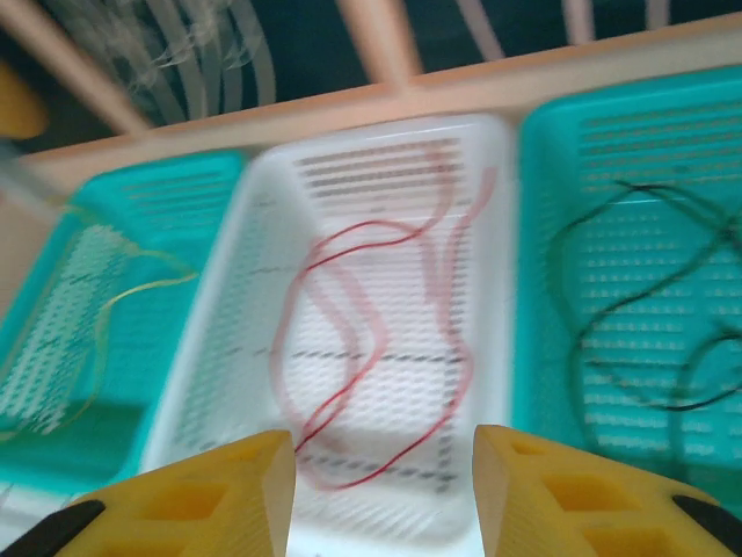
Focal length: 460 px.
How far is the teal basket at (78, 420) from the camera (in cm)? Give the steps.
True size ≈ 35.0 cm
Edge pixels: (38, 487), (151, 163)
Size in pixels = √((151 − 38)² + (487 − 163)²) = 343 px
Depth = focal length × true size ÷ size in pixels = 460 × 35.0 ÷ 343 = 46.9 cm
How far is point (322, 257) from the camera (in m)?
0.512
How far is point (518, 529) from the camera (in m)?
0.066
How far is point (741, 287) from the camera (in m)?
0.352
